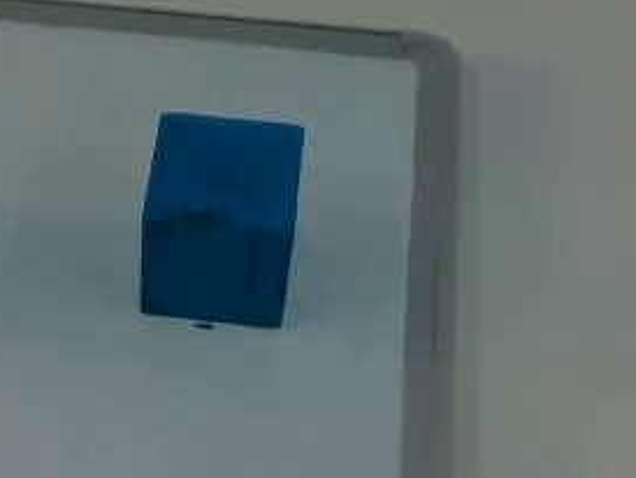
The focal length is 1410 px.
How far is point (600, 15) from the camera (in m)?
0.601
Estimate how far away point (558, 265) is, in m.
0.506
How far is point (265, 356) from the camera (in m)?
0.473
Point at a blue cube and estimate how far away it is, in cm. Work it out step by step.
Position in the image: (221, 216)
Opposite edges: (207, 325), (230, 118)
Span in pixels = √((230 - 207)² + (325 - 118)²) = 208 px
True span ≈ 7.1 cm
Depth = focal length · true span / span in pixels = 1410 · 7.1 / 208 = 48.1 cm
